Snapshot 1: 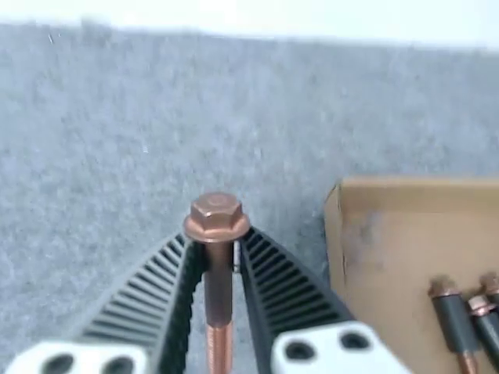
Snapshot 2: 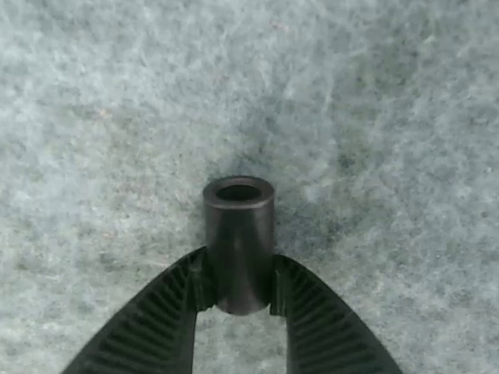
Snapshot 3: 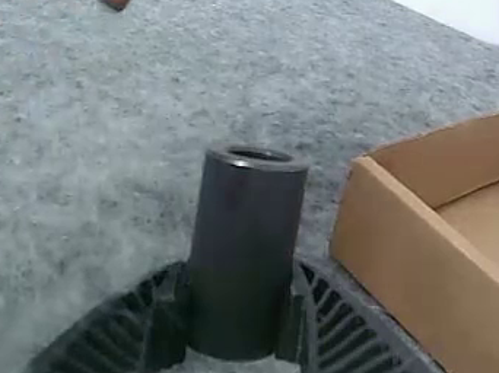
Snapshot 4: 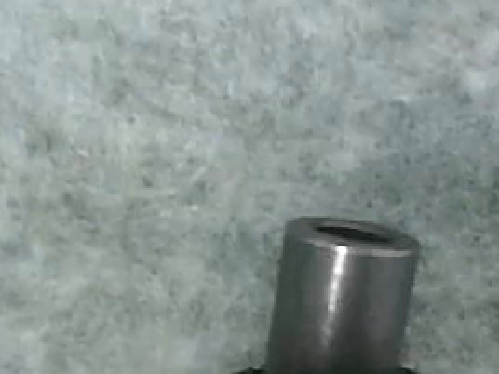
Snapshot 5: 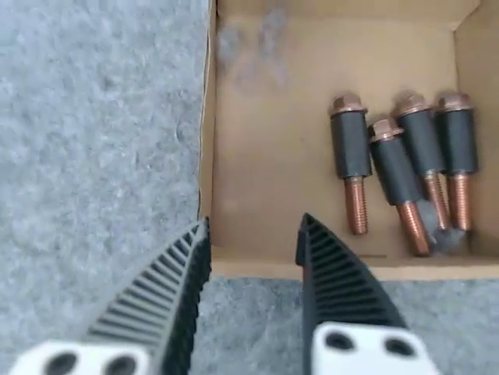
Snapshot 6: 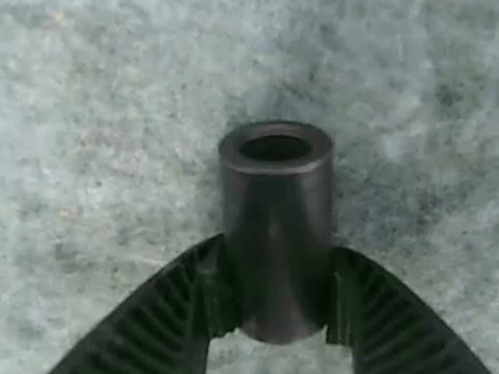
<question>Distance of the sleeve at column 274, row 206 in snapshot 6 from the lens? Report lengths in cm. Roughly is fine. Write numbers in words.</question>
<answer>Ten centimetres.</answer>
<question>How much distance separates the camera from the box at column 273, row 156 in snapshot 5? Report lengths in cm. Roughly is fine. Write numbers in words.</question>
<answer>Twenty-three centimetres.</answer>
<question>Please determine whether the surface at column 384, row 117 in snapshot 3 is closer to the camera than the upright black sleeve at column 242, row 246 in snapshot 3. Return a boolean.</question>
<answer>False</answer>
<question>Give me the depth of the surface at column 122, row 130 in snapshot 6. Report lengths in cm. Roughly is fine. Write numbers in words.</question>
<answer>Twelve centimetres.</answer>
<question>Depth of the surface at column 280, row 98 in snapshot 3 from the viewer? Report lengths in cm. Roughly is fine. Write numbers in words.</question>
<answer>Thirty-five centimetres.</answer>
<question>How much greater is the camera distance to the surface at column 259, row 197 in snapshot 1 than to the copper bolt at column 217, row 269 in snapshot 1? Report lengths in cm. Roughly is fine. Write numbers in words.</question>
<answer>Seventeen centimetres.</answer>
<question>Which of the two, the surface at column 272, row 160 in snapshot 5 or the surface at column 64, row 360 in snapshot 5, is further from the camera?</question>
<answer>The surface at column 272, row 160 in snapshot 5.</answer>
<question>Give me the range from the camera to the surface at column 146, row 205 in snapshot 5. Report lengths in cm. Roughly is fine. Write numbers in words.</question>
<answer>Twenty-two centimetres.</answer>
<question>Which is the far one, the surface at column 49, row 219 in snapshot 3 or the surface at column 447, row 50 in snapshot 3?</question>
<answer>The surface at column 447, row 50 in snapshot 3.</answer>
